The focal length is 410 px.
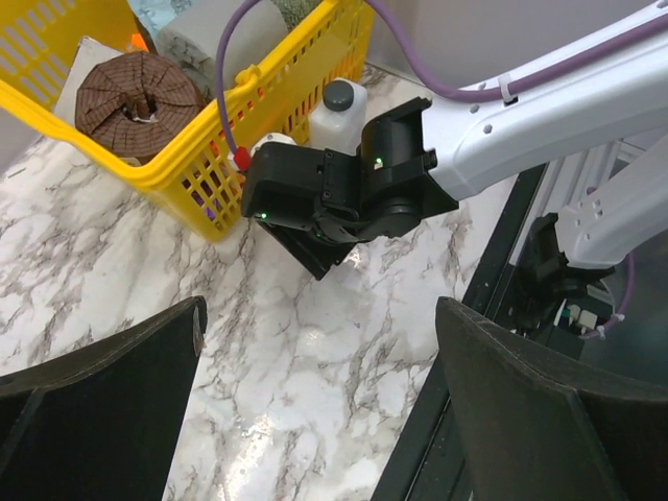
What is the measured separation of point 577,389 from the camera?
0.067 metres

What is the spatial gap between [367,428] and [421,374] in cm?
9.5

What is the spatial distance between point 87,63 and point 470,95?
1.558 feet

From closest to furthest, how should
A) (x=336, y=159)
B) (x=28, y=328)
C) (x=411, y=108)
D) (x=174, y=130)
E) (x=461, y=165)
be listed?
(x=461, y=165), (x=411, y=108), (x=336, y=159), (x=174, y=130), (x=28, y=328)

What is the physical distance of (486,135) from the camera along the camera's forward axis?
248 mm

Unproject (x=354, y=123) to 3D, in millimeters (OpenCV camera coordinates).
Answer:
(21, -158, 490)

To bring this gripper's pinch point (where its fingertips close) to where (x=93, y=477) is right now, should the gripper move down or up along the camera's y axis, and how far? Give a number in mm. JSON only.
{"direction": "down", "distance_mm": 27}

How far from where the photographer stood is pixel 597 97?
0.216m

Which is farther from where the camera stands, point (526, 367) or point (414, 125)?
point (414, 125)

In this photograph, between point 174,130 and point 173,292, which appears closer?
point 174,130

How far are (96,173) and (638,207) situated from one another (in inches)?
27.41

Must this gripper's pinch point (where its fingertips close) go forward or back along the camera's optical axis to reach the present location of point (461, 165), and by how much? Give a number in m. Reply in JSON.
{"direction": "forward", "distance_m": 0.113}

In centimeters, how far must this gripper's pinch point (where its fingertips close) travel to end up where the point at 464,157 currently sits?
16.1

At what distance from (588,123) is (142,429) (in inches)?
10.22

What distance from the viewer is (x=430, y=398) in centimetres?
51.3

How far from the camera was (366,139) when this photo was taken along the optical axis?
1.017 feet

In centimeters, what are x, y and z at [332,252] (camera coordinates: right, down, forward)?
(-0.5, -0.4, 45.7)

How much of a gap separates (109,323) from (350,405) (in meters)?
0.339

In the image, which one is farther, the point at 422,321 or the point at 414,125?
the point at 422,321

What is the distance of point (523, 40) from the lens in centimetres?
59.3

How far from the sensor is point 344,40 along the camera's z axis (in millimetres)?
536

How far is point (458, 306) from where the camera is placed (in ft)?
0.426

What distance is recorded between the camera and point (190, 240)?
1.936 feet

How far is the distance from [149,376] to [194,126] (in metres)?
0.318

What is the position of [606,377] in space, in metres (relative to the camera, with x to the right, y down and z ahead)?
(0.052, 0.023, 0.077)

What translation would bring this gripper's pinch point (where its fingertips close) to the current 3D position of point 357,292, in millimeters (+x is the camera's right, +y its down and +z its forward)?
(35, 32, 413)

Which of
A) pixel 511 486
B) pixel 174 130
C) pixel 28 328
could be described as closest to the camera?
pixel 511 486
